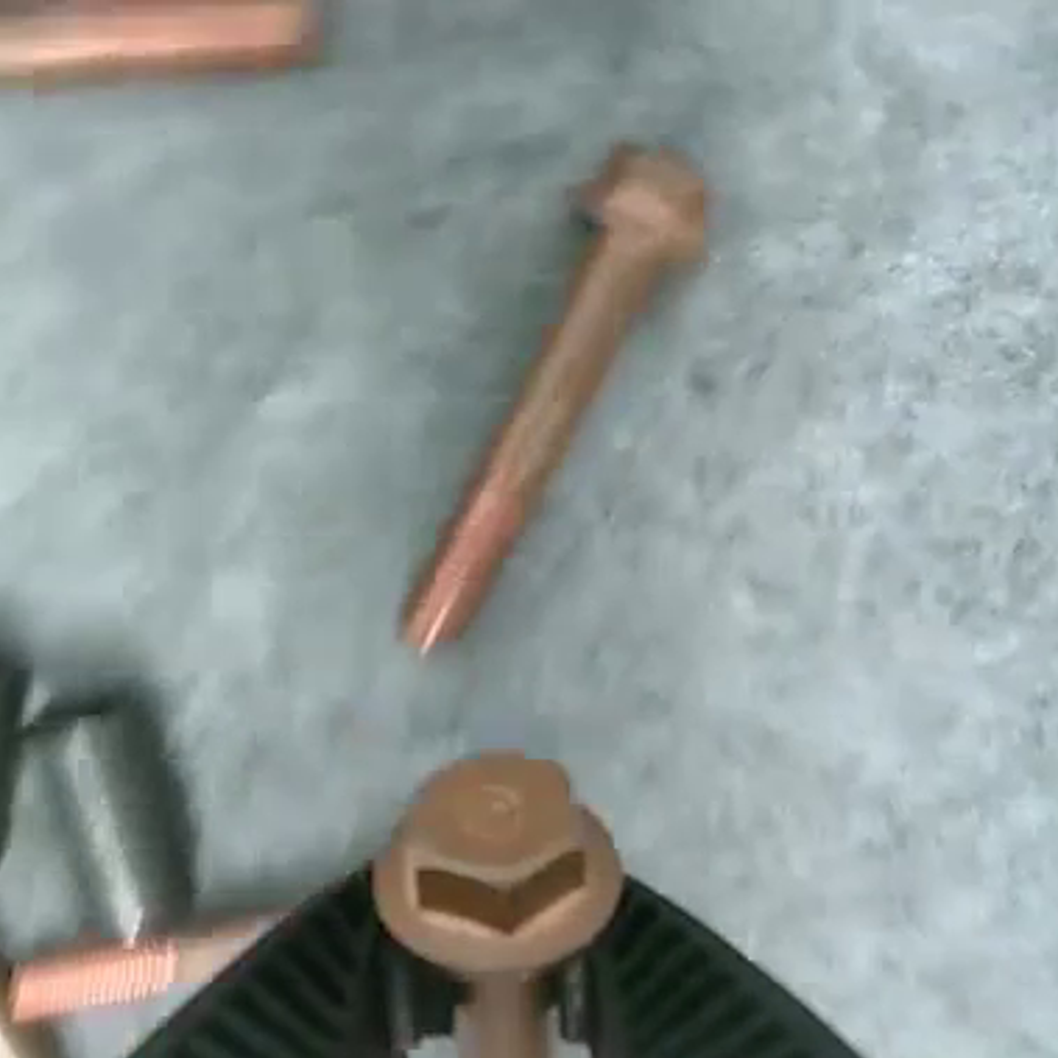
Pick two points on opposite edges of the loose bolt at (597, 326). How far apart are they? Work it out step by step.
Actual size ≈ 6.8 cm
Edges: (478, 609), (672, 152)
Size in pixels = √((672 − 478)² + (609 − 152)²) = 496 px
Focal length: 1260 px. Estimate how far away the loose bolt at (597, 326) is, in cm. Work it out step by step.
Distance = focal length × actual size / size in pixels = 1260 × 6.8 / 496 = 17.3 cm
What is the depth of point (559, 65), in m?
0.167
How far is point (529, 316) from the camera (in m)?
0.178
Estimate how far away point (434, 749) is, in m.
0.200
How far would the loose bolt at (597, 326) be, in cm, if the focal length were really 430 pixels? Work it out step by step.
Distance = focal length × actual size / size in pixels = 430 × 6.8 / 496 = 5.9 cm
